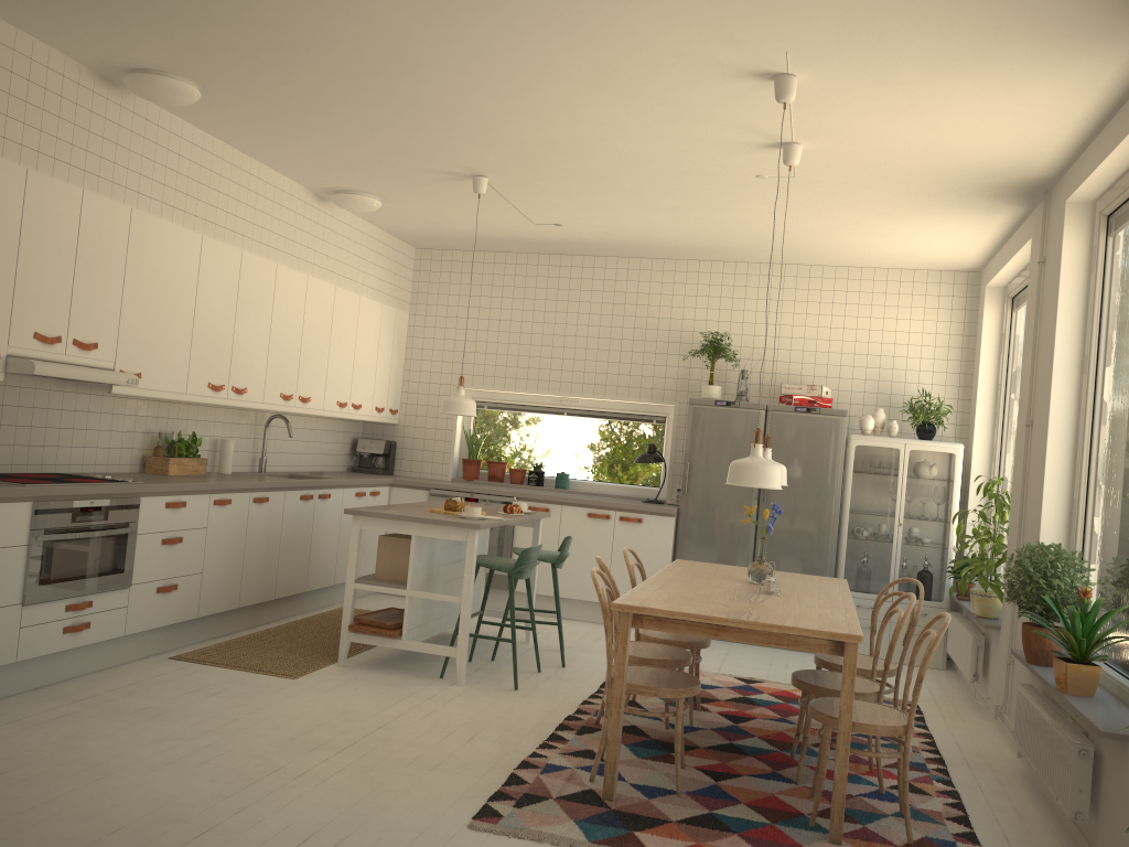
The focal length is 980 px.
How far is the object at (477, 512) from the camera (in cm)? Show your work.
Opposite edges: (429, 512), (484, 512)
Real span ≈ 31.9 cm
Apparent span = 484 − 429 = 55 px
Depth = focal length × real span ÷ apparent span = 980 × 31.9 ÷ 55 = 568.4 cm
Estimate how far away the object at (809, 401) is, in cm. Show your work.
Opposite edges: (779, 399), (832, 402)
Real span ≈ 40.0 cm
Apparent span = √((832 − 779)² + (402 − 399)²) = 53 px
Depth = focal length × real span ÷ apparent span = 980 × 40.0 ÷ 53 = 739.6 cm
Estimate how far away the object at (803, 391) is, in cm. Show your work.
Opposite edges: (781, 388), (831, 392)
Real span ≈ 38.1 cm
Apparent span = √((831 − 781)² + (392 − 388)²) = 50 px
Depth = focal length × real span ÷ apparent span = 980 × 38.1 ÷ 50 = 746.8 cm
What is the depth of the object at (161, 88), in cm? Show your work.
Opposite edges: (122, 77), (198, 99)
Real span ≈ 38.3 cm
Apparent span = √((198 − 122)² + (99 − 77)²) = 79 px
Depth = focal length × real span ÷ apparent span = 980 × 38.3 ÷ 79 = 475.1 cm
